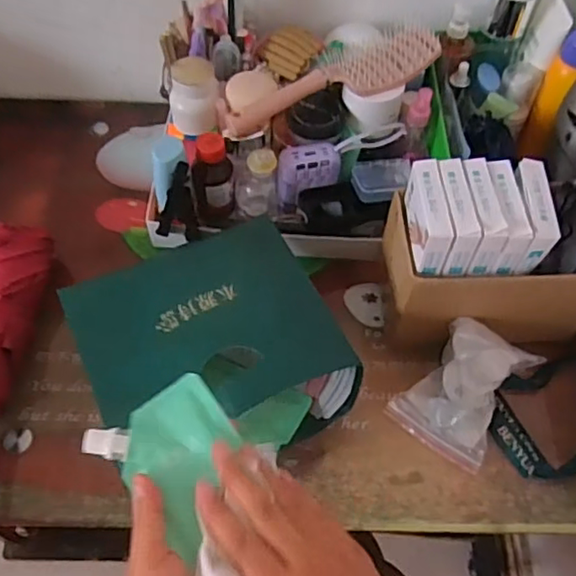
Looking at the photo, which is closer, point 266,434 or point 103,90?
point 266,434

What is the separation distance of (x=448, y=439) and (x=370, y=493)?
8.7 centimetres

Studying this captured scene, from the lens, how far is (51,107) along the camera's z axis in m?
0.78

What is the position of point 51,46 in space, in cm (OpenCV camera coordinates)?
(-29.1, -29.7, 74.5)

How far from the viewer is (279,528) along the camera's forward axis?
0.37m

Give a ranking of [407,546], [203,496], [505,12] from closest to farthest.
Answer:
[203,496], [505,12], [407,546]

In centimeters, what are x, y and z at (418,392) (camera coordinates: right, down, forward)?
(12.3, 9.9, 57.0)

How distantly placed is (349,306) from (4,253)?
1.145 feet

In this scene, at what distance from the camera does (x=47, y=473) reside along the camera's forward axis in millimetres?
533

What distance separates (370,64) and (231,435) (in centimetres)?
40.3

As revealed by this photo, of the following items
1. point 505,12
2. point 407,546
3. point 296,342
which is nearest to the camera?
point 296,342

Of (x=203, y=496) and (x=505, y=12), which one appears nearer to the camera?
(x=203, y=496)

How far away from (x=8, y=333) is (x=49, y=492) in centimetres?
14.5

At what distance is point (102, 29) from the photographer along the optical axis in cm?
72.8

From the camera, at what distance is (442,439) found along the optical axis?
1.828 ft

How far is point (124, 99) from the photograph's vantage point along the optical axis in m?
0.78

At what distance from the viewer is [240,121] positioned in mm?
596

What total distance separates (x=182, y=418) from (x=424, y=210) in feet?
0.81

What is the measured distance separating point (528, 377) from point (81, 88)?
63.8 centimetres

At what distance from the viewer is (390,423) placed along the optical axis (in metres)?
0.57

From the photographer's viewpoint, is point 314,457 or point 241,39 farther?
point 241,39

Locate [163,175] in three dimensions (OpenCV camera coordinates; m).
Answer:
(-0.117, -0.106, 0.572)

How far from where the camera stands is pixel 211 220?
0.65 meters
